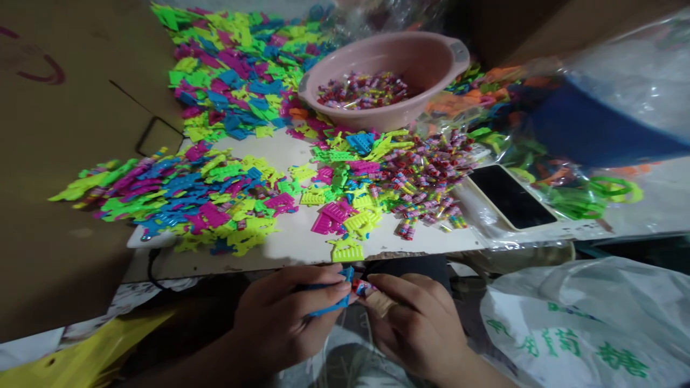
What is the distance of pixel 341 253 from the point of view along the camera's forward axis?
305 mm

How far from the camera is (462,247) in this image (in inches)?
12.13

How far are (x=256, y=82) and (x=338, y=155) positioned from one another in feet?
1.465

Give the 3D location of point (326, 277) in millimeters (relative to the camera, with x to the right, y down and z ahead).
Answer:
(-10, 89, 137)

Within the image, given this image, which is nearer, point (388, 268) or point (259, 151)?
point (388, 268)

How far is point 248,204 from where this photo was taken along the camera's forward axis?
33.6 centimetres

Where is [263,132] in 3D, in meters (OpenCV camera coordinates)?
(-0.221, -0.242, 0.493)

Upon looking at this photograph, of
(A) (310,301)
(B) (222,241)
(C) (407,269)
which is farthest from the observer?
(C) (407,269)

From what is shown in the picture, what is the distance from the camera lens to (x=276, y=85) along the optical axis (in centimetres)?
52.5

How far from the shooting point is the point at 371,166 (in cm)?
35.0

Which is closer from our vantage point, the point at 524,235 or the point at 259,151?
the point at 524,235

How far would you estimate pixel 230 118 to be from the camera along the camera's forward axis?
47.4cm

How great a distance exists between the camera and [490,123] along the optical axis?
393 millimetres

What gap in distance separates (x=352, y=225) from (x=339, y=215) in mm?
36

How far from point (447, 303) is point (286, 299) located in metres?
0.118

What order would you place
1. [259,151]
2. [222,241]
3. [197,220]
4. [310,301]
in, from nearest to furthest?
1. [310,301]
2. [197,220]
3. [222,241]
4. [259,151]

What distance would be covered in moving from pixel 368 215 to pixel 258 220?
0.721 ft

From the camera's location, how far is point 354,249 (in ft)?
1.011

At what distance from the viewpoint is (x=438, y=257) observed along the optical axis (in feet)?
1.166

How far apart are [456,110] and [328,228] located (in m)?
0.526

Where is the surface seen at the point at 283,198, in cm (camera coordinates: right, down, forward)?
(-11.8, 1.0, 35.9)

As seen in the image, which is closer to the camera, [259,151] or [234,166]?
[234,166]

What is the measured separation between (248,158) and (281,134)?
140 mm
